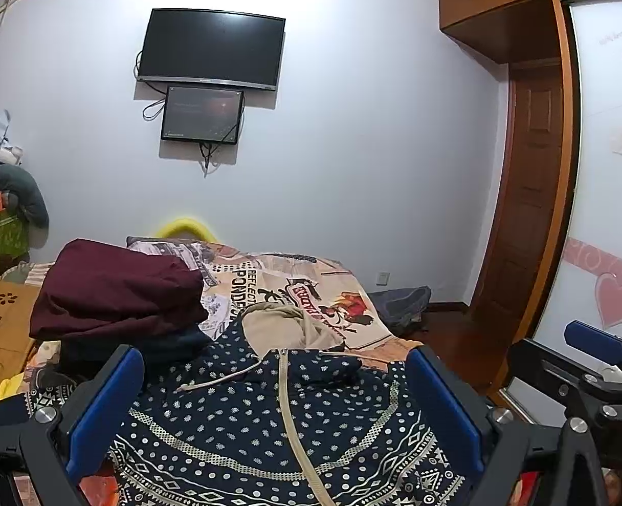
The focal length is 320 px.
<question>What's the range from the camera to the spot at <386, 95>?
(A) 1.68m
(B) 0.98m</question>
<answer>(A) 1.68m</answer>
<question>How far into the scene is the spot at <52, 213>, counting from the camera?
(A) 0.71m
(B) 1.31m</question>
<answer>(B) 1.31m</answer>
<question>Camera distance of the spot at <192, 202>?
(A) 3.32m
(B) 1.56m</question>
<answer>(B) 1.56m</answer>
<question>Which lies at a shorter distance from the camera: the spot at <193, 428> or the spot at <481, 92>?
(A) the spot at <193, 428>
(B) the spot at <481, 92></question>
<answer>(A) the spot at <193, 428></answer>
